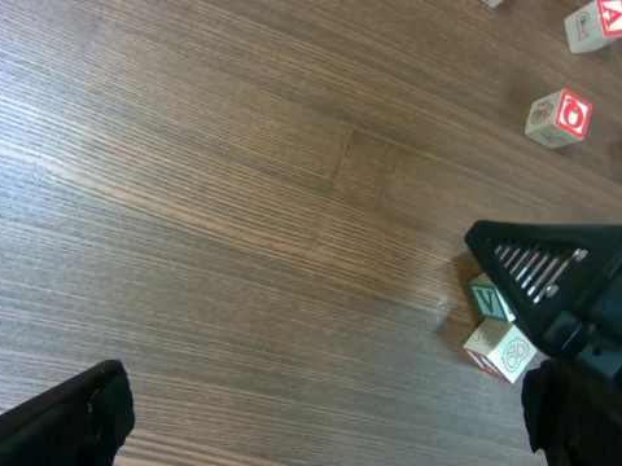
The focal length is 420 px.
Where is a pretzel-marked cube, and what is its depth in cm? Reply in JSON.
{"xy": [561, 110], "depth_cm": 30.4}
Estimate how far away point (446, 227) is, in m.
0.305
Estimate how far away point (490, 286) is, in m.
0.288
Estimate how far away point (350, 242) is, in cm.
28.3
